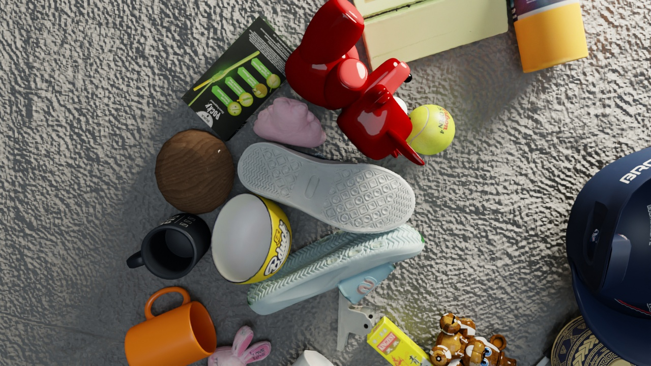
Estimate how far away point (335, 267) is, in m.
0.585
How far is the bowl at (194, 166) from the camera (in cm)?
62.0
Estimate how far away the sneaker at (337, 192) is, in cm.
60.9
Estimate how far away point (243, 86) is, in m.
0.606
